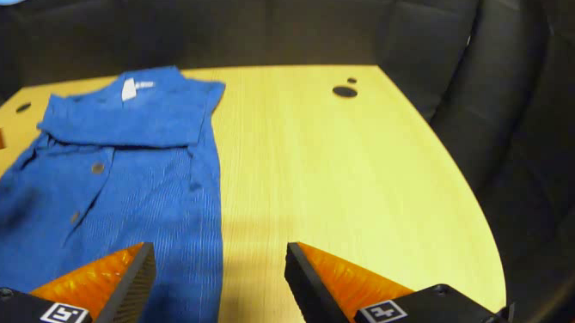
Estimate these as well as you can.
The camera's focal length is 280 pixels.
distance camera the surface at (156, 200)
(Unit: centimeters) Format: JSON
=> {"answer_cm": 31.8}
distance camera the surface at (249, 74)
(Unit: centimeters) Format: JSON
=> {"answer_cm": 63.2}
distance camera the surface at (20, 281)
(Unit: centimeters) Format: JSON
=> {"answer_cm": 17.7}
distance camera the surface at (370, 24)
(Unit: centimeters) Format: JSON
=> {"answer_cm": 59.2}
